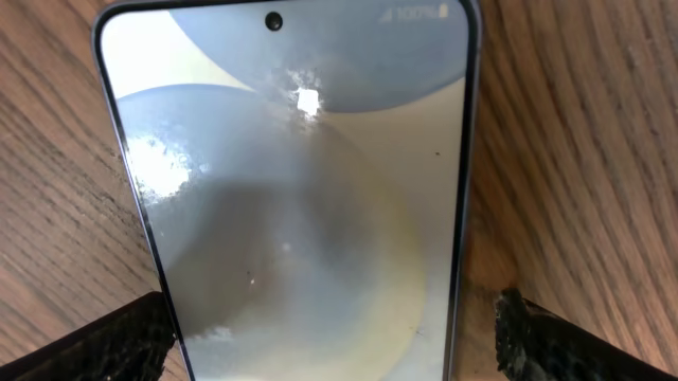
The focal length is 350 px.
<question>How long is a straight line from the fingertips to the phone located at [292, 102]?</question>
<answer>About 2.3in from the phone located at [292, 102].</answer>
